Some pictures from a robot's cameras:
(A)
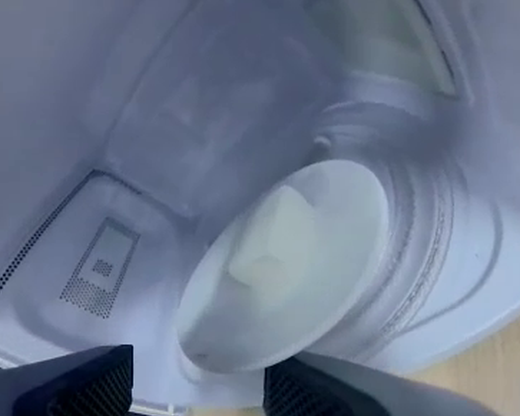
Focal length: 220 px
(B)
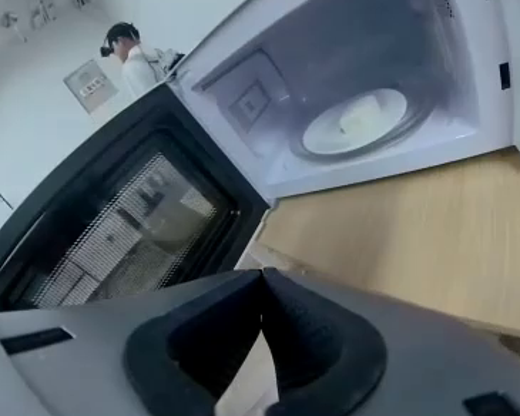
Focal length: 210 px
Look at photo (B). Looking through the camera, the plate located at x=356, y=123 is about 9.8 in away.
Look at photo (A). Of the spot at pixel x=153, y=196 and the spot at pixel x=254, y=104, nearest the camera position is the spot at pixel x=254, y=104.
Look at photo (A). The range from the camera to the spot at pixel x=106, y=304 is 6.4 in.
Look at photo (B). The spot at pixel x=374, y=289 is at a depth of 7.5 in.
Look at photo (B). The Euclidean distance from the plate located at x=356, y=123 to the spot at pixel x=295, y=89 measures 10.1 in.
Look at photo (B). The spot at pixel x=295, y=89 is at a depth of 17.3 in.
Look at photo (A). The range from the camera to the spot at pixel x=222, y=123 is 10.3 in.
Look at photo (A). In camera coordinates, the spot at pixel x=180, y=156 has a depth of 11.0 in.
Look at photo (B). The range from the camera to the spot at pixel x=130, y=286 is 8.5 in.
